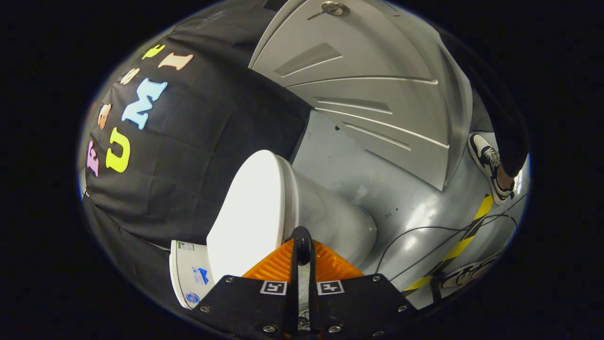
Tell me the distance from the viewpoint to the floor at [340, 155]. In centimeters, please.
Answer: The camera is 59 cm from the floor at [340, 155].
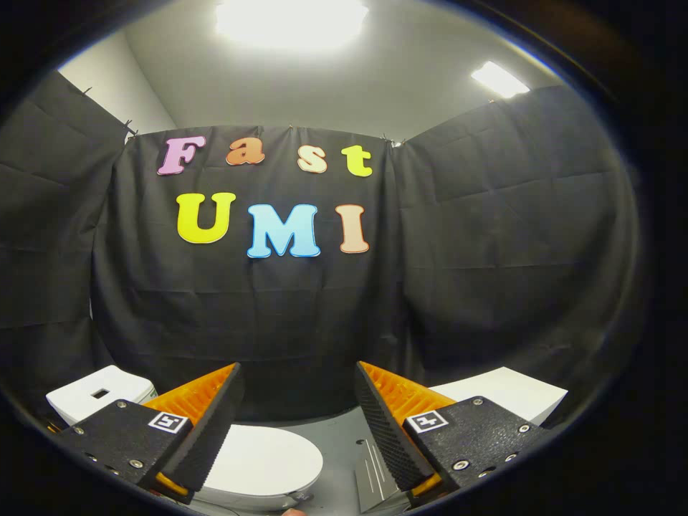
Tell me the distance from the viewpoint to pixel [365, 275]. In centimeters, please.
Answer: The camera is 122 cm from pixel [365, 275].
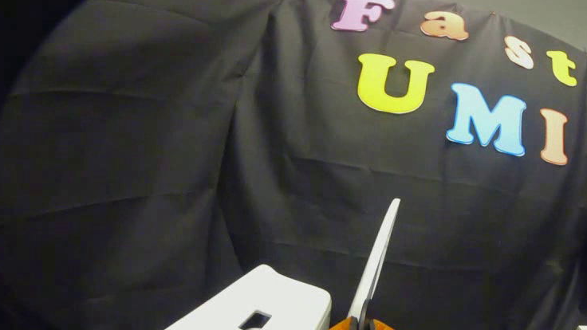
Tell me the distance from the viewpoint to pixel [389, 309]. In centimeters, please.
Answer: The camera is 87 cm from pixel [389, 309].
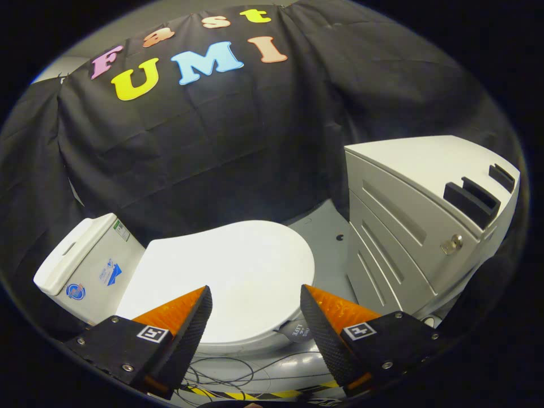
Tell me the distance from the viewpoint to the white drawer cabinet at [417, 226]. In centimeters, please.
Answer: The camera is 19 cm from the white drawer cabinet at [417, 226].
